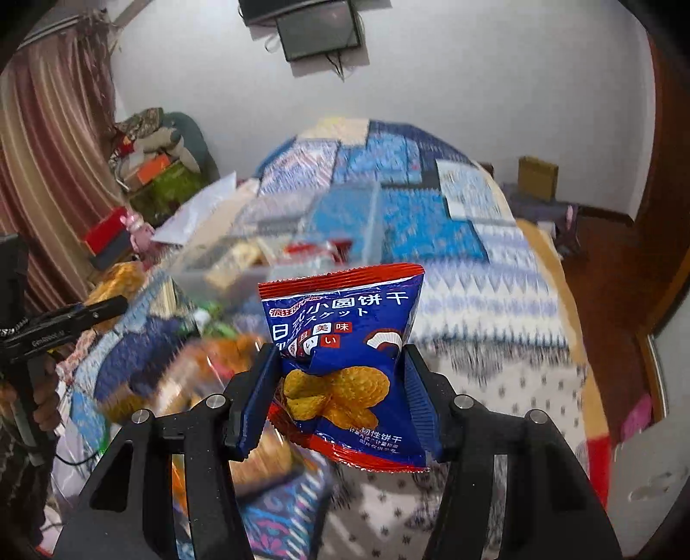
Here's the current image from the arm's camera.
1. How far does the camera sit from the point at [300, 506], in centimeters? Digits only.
14.2
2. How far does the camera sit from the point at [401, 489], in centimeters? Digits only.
14.2
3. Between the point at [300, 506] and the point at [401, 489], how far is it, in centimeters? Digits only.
7.3
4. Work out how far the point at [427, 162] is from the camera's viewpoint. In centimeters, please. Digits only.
52.5
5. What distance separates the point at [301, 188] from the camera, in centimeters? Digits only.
56.2
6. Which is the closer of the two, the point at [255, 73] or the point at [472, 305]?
point at [472, 305]
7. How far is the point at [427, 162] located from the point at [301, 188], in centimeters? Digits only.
28.9
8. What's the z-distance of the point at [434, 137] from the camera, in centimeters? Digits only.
64.4
